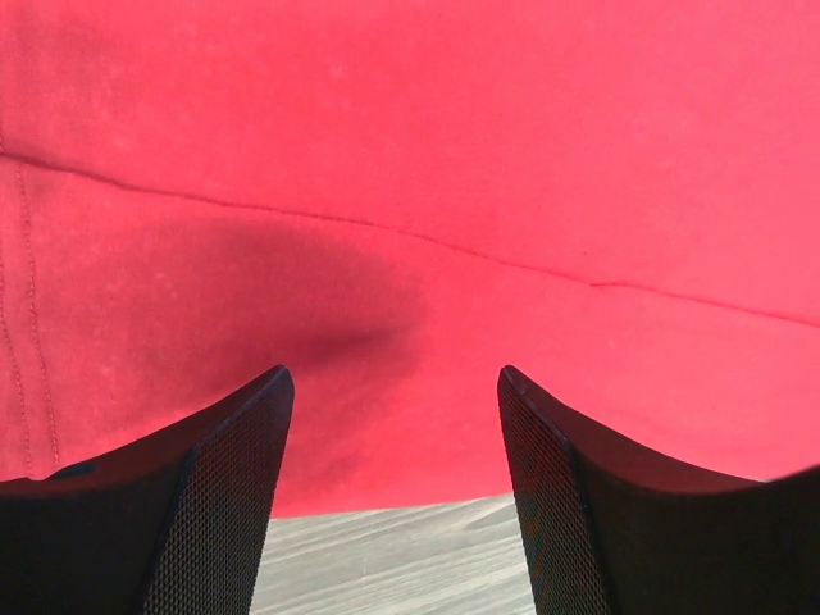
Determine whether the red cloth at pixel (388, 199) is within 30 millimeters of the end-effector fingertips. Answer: nope
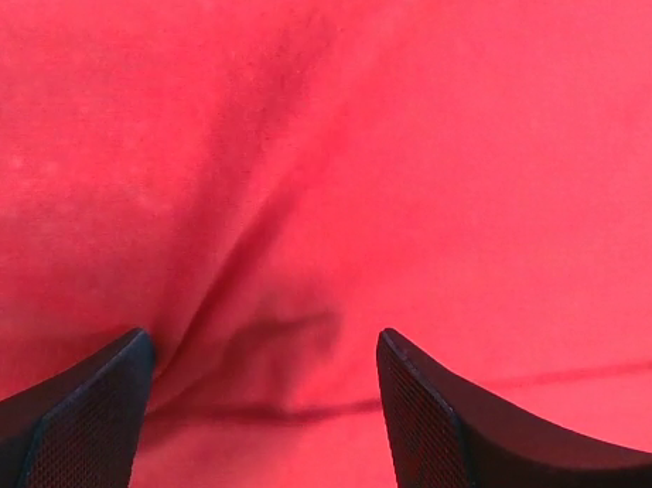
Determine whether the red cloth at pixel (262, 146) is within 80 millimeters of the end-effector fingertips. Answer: yep
